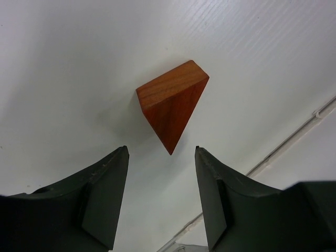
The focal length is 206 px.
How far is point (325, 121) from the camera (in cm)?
20.0
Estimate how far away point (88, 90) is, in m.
0.128
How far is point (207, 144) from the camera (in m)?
0.184
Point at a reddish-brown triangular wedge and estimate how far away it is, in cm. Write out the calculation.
Pixel: (172, 104)
Edges: (150, 123), (203, 89)
Apparent size = √((203 − 150)² + (123 − 89)²) = 63 px
Real size ≈ 3.6 cm
Depth = focal length × real size / apparent size = 206 × 3.6 / 63 = 11.8 cm
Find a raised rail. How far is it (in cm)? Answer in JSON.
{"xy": [293, 139], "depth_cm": 21.0}
